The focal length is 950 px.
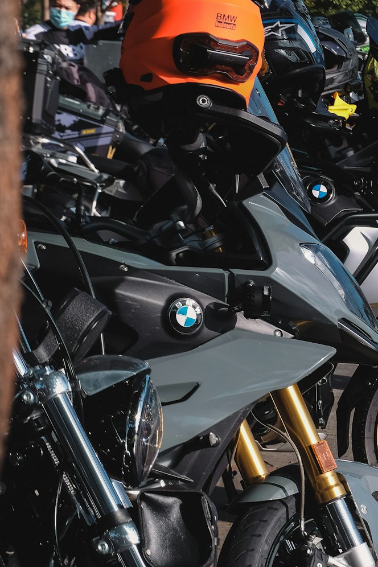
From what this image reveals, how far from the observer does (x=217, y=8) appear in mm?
2597

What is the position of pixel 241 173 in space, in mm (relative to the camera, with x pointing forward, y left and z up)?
(2740, -152, 316)

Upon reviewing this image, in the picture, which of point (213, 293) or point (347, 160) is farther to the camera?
point (347, 160)

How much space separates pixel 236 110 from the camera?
259 cm

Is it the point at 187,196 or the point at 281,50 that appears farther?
the point at 281,50

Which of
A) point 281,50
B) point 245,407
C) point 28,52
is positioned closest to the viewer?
point 245,407

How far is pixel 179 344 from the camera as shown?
8.06ft

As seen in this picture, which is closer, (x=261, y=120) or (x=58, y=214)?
(x=261, y=120)

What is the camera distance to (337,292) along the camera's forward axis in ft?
8.60

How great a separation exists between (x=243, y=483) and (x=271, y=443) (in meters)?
0.64

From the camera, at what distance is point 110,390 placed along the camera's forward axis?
5.95 ft

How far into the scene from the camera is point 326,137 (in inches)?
200

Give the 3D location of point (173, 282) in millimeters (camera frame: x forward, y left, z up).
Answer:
(2504, 41, 2)

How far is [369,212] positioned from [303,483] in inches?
68.9

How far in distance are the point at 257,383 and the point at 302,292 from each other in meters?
0.32

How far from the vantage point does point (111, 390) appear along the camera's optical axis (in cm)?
181

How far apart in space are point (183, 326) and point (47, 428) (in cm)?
79

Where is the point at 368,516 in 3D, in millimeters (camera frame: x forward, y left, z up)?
(2455, -470, -611)

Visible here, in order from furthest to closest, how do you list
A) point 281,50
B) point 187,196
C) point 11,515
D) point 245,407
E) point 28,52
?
1. point 28,52
2. point 281,50
3. point 187,196
4. point 245,407
5. point 11,515

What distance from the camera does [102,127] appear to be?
7.78m

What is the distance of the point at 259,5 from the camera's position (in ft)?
15.5

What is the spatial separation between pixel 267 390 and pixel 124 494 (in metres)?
0.82

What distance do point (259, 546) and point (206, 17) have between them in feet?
4.64
